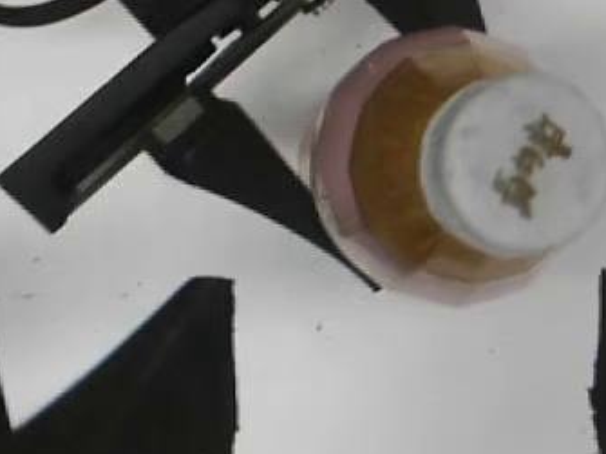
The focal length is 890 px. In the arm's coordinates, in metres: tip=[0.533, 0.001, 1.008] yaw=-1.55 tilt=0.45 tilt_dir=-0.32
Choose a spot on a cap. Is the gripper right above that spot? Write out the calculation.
Cap: pixel (518, 163)
Where the gripper would land: (366, 274)
Offset right in the image ~ 0.017 m
Offset up in the image ~ 0.024 m
Image right, in the arm's axes = (cos(yaw), sin(yaw)) = (cos(-1.55), sin(-1.55)) = (0.021, -1.000)
Image up, in the arm's axes = (-sin(yaw), cos(yaw)) = (1.000, 0.021)
Move = offset right * image right + offset up * image up = 0.017 * (0.021, -1.000) + 0.024 * (1.000, 0.021) = (0.024, -0.016) m
Target = tip + move = (0.533, 0.001) + (0.024, -0.016) = (0.557, -0.015) m
Length of the move = sqrt(0.024**2 + (-0.016)**2) = 0.029 m
Lined up (within 0.02 m)? 0.029 >= 0.02, so no
